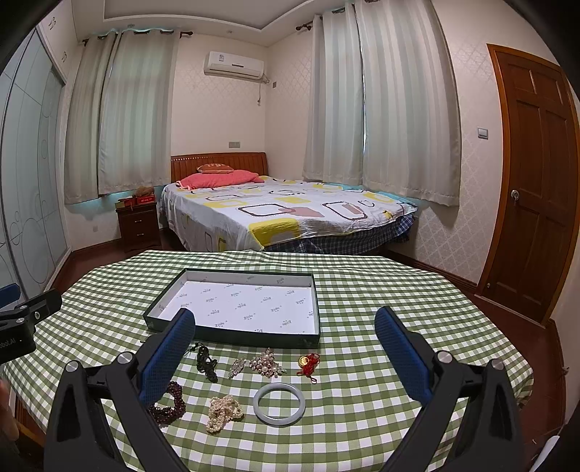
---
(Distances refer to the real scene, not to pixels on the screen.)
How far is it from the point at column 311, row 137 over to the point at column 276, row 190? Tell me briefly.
That's roughly 91 cm.
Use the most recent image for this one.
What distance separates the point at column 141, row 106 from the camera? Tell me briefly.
Approximately 171 cm.
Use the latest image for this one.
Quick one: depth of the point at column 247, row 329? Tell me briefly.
Somewhere near 38 cm.
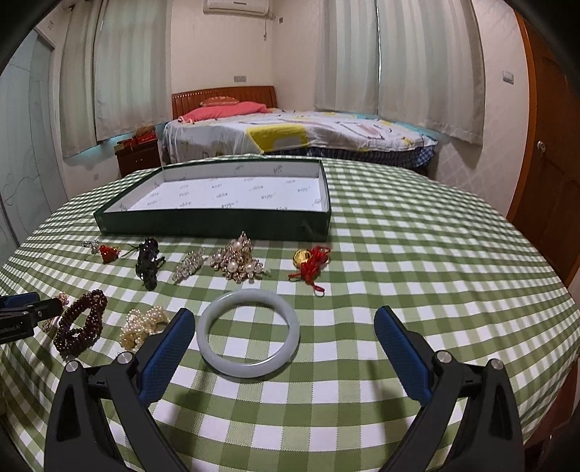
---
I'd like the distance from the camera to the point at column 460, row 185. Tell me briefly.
Looks like 117 cm.
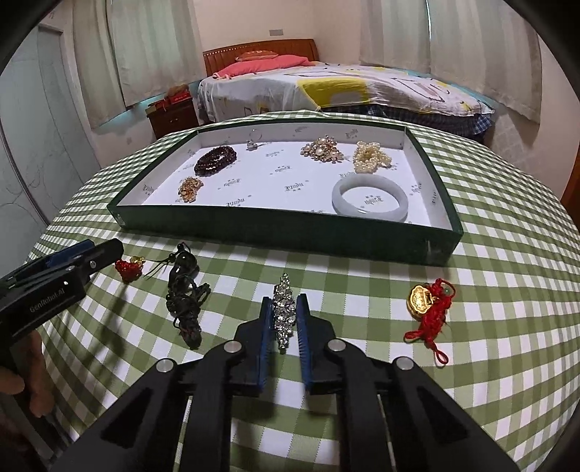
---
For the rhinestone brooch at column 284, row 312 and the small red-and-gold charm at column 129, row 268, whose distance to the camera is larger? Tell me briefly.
The small red-and-gold charm, I'd say.
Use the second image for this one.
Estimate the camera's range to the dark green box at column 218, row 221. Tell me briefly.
Approximately 22 cm.
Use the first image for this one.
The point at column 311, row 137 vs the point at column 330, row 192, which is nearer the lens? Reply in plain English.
The point at column 330, row 192, by the look of it.
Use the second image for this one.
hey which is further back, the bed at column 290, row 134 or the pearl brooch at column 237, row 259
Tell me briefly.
The bed is further.
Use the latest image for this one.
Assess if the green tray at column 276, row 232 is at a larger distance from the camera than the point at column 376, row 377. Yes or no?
Yes
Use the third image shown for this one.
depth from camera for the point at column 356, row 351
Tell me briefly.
I'd say 7 cm.
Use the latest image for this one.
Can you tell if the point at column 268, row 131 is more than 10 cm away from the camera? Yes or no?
Yes
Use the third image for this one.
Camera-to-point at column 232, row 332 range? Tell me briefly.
12 cm or so.
